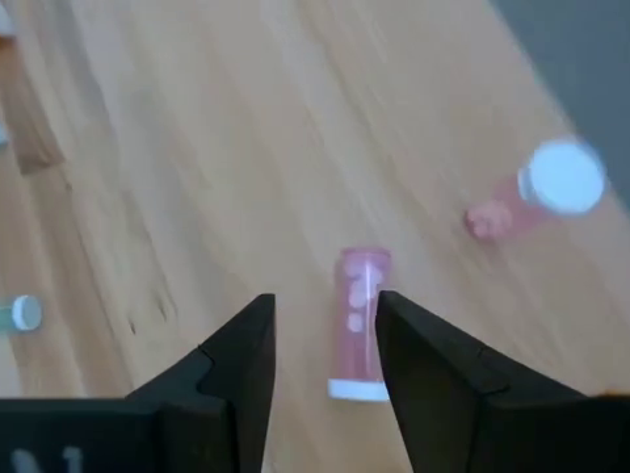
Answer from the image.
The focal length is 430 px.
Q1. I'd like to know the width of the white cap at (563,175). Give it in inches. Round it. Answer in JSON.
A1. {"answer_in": 1}

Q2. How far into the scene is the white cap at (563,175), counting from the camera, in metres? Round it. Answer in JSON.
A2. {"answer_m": 0.15}

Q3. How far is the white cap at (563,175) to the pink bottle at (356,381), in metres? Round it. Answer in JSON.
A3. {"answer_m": 0.11}

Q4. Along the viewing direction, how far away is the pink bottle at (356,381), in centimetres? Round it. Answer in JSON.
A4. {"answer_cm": 18}

